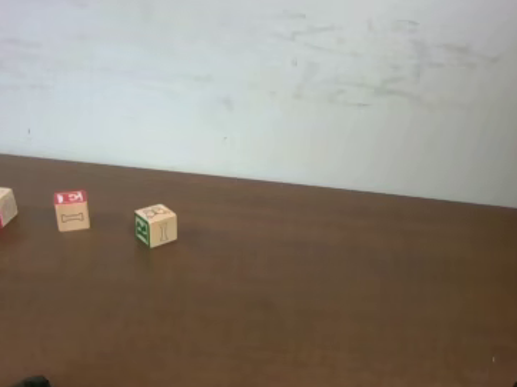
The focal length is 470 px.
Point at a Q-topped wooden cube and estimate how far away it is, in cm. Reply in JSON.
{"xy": [154, 219], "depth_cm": 44.7}
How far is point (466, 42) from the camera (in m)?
0.523
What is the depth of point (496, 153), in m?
0.585
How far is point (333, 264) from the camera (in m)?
0.461
